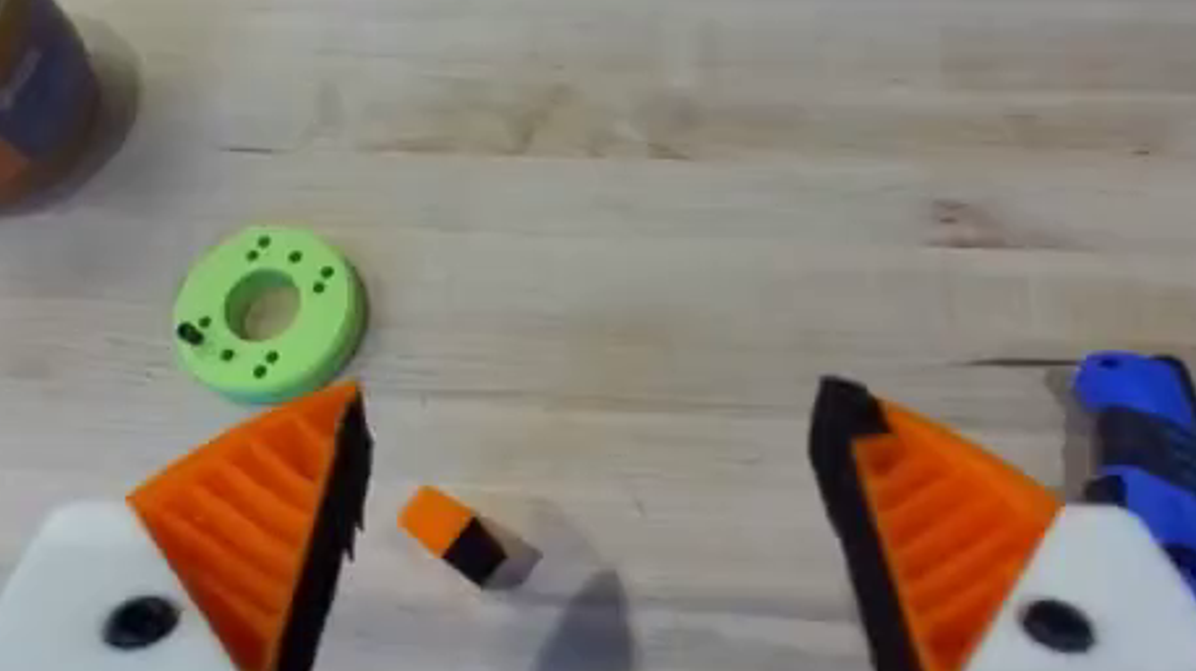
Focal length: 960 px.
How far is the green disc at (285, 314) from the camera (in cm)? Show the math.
True size ≈ 9.1 cm
Edge pixels: (176, 314), (364, 314)
Size in the image = 364 - 176 = 188 px
Distance from the camera = focal length × true size / size in the image = 960 × 9.1 / 188 = 46.5 cm
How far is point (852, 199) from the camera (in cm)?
47.1
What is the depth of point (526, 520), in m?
0.43
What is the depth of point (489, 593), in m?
0.42
